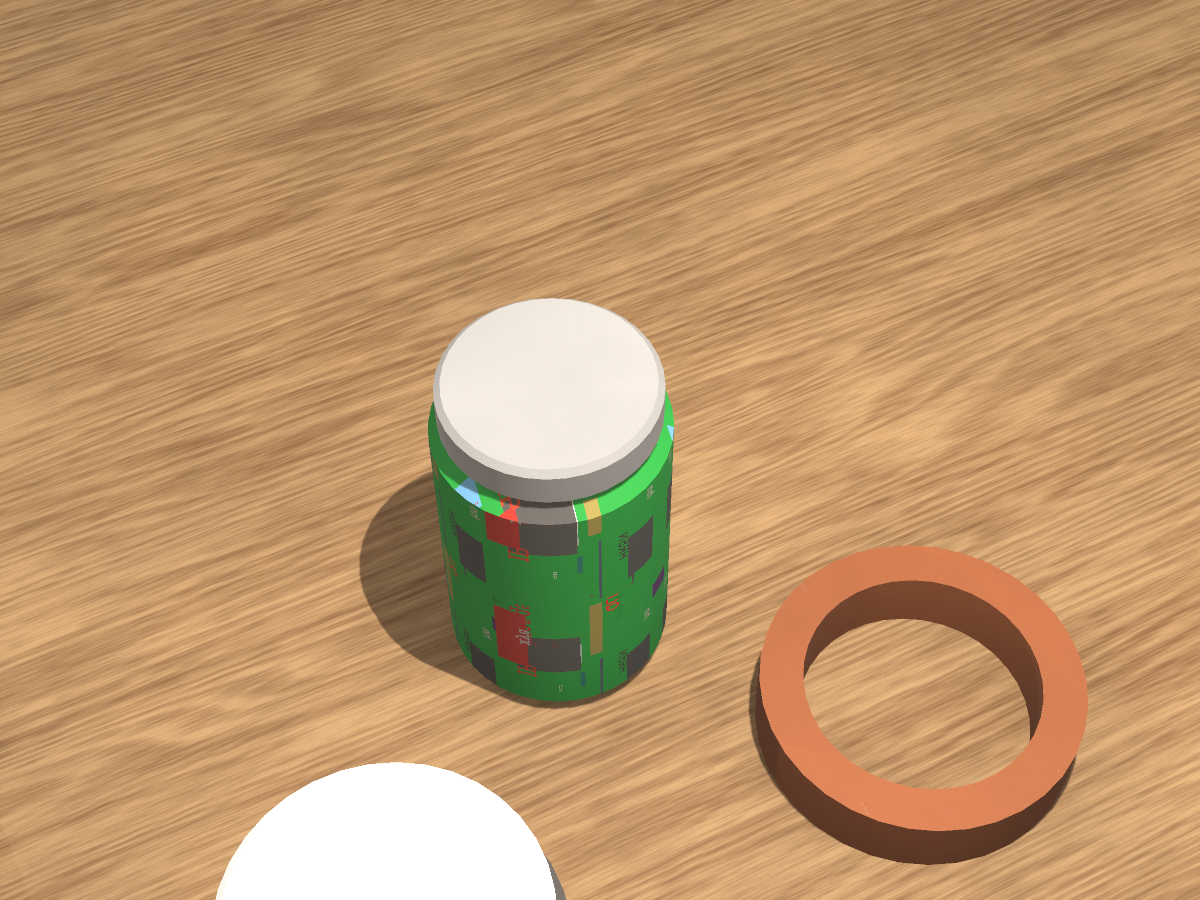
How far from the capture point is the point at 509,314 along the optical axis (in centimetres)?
55.9

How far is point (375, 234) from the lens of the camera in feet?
2.473

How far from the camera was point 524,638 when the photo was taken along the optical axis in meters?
0.591

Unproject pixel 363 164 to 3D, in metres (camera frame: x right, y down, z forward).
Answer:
(-0.097, -0.117, 0.777)

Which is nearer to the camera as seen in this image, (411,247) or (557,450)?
(557,450)

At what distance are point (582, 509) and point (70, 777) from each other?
7.93 inches

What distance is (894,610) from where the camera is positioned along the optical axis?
640 millimetres

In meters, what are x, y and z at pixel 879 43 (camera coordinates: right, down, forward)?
(0.121, -0.176, 0.819)

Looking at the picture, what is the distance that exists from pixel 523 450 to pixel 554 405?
1.8 centimetres

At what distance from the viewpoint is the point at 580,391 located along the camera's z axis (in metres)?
0.542

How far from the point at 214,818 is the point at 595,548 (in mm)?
158

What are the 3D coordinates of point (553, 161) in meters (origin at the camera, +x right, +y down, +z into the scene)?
(-0.019, -0.118, 0.778)

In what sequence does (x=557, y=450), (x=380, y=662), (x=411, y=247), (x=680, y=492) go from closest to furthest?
(x=557, y=450) < (x=380, y=662) < (x=680, y=492) < (x=411, y=247)

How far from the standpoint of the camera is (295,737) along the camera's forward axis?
61.9cm

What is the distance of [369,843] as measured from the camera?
17.89 inches

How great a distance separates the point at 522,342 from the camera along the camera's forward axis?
1.814 feet

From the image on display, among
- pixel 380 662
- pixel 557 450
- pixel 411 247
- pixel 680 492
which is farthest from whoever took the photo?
pixel 411 247

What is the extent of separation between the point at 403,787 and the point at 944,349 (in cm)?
33.2

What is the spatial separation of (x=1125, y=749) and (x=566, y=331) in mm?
231

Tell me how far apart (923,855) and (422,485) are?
0.220 meters

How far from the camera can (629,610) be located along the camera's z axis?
591mm

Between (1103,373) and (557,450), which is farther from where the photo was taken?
(1103,373)
